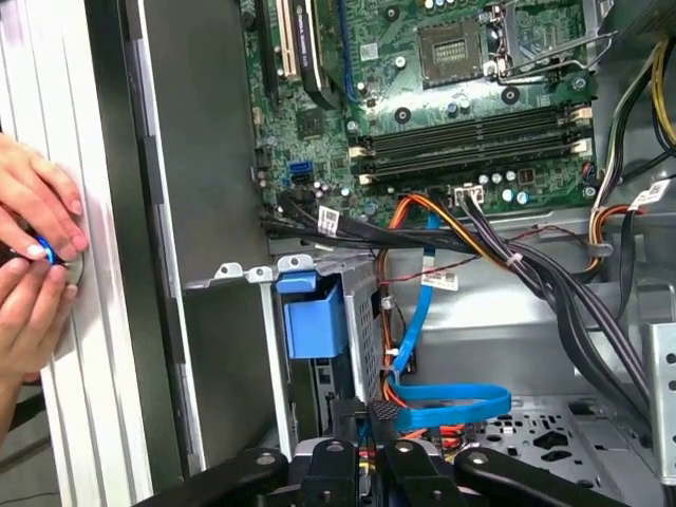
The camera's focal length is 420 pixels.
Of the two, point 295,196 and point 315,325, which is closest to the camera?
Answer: point 315,325
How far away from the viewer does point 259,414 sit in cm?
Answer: roughly 29.9 centimeters
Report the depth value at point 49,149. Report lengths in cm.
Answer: roughly 42.5 centimeters
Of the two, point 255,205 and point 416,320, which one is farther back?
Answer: point 255,205
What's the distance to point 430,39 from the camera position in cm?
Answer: roughly 30.1 centimeters
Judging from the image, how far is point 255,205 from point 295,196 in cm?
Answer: roughly 3.8 centimeters
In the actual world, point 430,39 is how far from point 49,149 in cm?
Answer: roughly 38.5 centimeters
